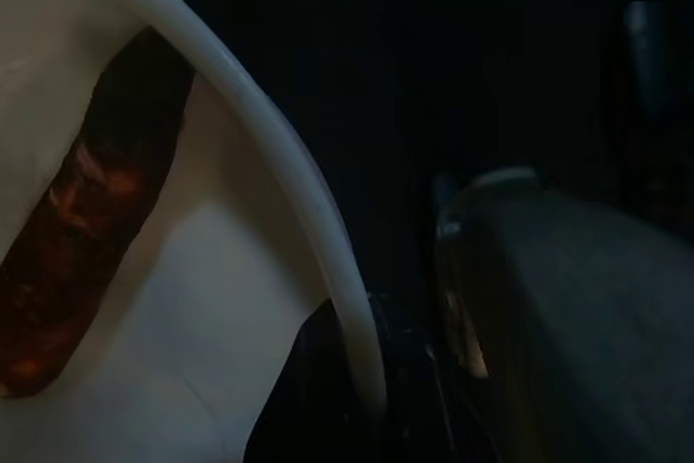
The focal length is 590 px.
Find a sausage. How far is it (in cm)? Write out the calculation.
Position in the image: (62, 260)
Endpoints: (41, 196), (129, 242)
Size in the image = √((129 − 41)² + (242 − 196)²) = 99 px
True size ≈ 2.1 cm
Distance = focal length × true size ÷ size in the image = 590 × 2.1 ÷ 99 = 12.5 cm
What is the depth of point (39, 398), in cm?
15.3
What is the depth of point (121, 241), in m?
0.131
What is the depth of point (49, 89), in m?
0.123
